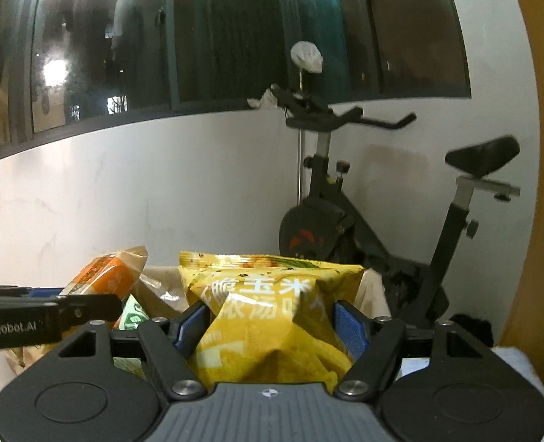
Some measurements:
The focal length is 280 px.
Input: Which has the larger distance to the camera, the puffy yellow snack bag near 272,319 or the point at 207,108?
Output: The farther one is the point at 207,108.
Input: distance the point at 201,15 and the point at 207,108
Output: Best guess: 58.3 centimetres.
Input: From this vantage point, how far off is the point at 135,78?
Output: Roughly 112.9 centimetres from the viewpoint.
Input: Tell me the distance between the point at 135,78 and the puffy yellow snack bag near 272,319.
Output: I'd say 140.9 centimetres.
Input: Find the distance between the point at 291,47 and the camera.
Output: About 150.2 centimetres.
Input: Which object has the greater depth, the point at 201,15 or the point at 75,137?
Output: The point at 201,15 is more distant.
